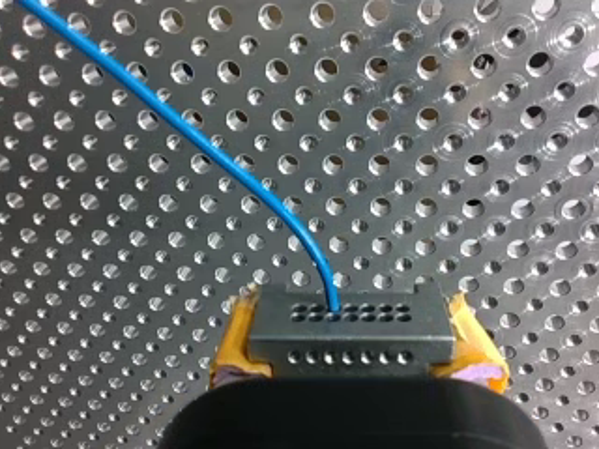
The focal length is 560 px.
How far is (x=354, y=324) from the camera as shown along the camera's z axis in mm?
114

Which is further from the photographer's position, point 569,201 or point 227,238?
point 227,238

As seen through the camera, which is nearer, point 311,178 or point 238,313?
point 238,313

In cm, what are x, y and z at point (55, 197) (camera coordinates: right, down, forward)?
(-12.0, -1.3, 28.9)

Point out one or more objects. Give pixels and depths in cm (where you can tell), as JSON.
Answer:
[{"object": "dark connector", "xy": [352, 328], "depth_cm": 11.3}, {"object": "blue cable", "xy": [195, 135]}]

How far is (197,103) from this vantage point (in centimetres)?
24.3

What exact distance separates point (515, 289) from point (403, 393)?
19.7 centimetres

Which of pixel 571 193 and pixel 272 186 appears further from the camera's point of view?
pixel 272 186

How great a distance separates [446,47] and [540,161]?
2.36 inches

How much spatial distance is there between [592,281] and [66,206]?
0.819 feet

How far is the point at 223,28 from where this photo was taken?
22.6 centimetres

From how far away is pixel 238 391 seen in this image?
0.08m

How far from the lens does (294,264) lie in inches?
10.75

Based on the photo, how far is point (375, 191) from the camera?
245 mm

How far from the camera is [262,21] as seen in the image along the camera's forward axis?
0.725 feet

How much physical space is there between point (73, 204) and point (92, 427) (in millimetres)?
165

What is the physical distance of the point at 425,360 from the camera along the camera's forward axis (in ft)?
0.36

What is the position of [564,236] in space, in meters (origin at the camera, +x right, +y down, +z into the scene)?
(0.114, 0.005, 0.236)
